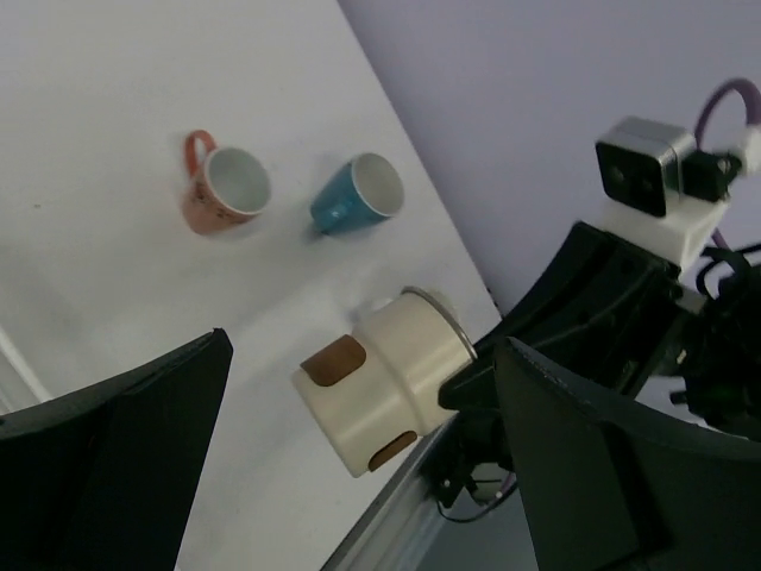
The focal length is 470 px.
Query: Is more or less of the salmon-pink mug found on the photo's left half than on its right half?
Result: More.
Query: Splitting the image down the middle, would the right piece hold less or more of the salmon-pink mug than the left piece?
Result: Less.
